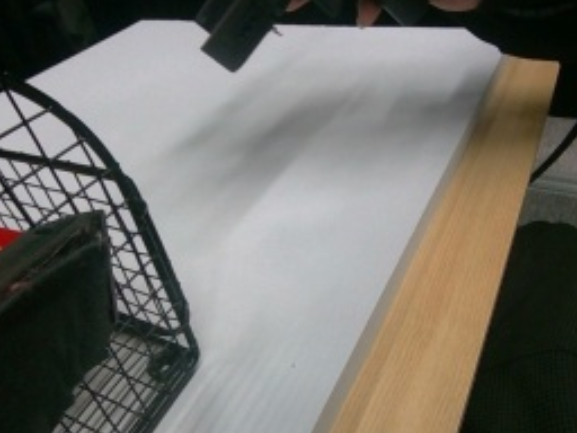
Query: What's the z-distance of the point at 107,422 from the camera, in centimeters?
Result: About 20.5 centimeters.
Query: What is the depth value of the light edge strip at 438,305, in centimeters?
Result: 25.0 centimeters, roughly.
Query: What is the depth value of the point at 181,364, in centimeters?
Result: Roughly 21.8 centimeters from the viewpoint.
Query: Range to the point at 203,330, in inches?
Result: Roughly 9.4 inches from the viewpoint.
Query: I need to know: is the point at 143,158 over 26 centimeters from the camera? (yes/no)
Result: Yes.
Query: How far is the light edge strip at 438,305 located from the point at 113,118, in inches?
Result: Just about 13.5 inches.
